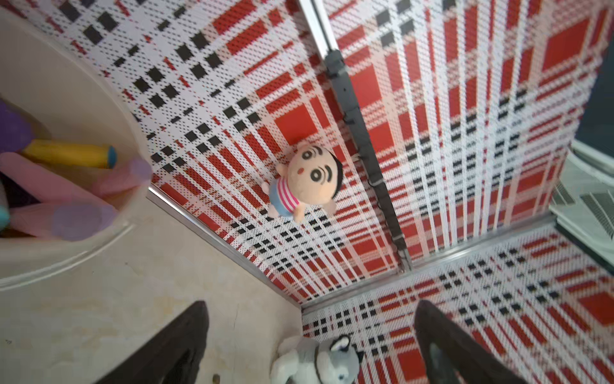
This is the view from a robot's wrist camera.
For alignment with the bucket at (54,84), would you move the gripper left or right?
=> left
How far must the end effector move forward until its tips are level with the bucket? Give it in centimetres. Number only.
=> 19.5
